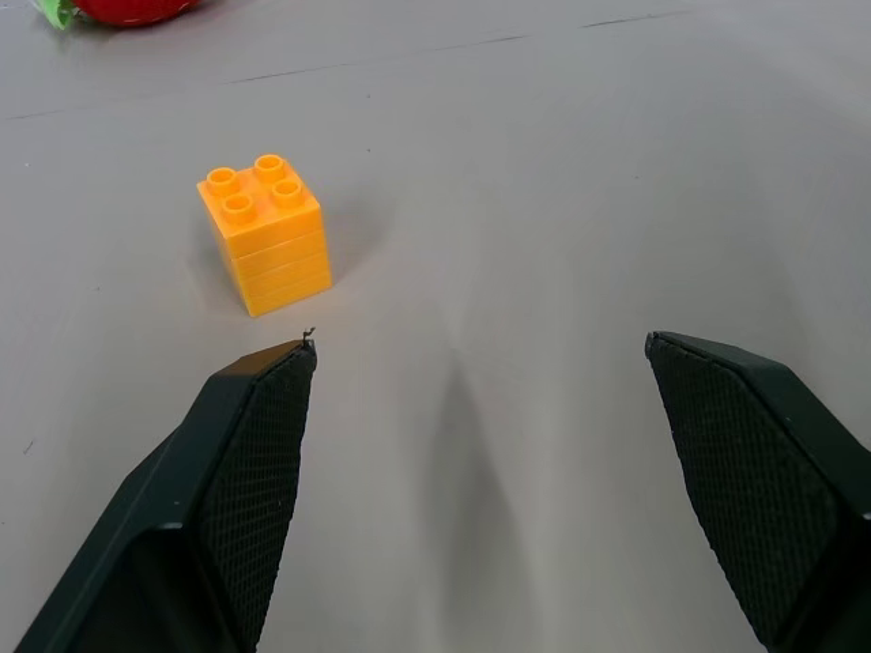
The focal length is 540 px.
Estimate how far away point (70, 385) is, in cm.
17.0
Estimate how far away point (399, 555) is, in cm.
13.8
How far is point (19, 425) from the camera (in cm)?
16.0
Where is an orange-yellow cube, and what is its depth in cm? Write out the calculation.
Position in the image: (264, 234)
Edges: (248, 169), (298, 300)
Size in the image = √((298 − 248)² + (300 − 169)²) = 140 px
True size ≈ 4.8 cm
Depth = focal length × true size / size in the image = 540 × 4.8 / 140 = 18.5 cm
